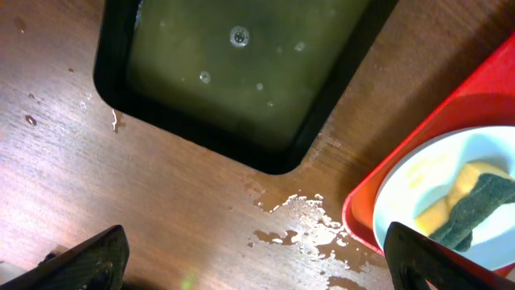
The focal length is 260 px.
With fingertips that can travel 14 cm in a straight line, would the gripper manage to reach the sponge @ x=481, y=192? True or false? False.
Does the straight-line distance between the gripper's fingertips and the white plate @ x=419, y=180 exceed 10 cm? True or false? True.
